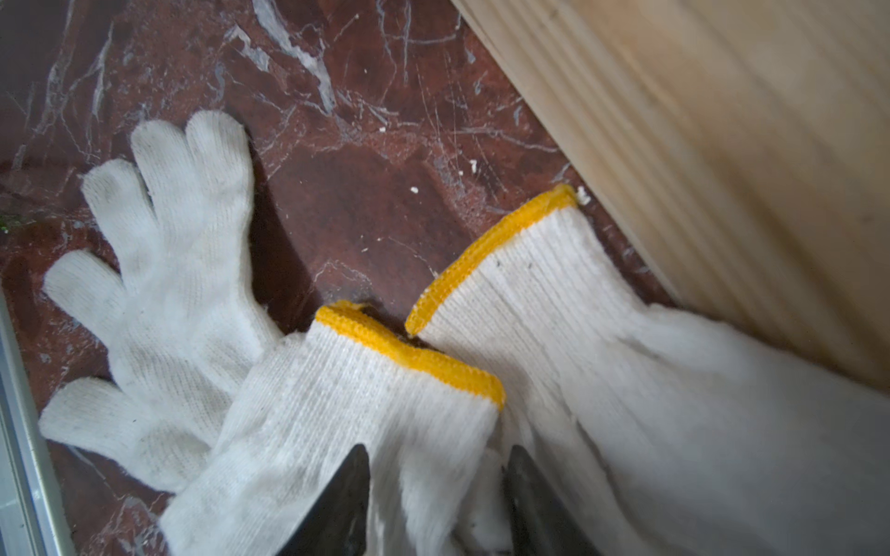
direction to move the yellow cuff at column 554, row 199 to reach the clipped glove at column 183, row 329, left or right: left
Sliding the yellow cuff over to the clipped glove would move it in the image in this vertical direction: down.
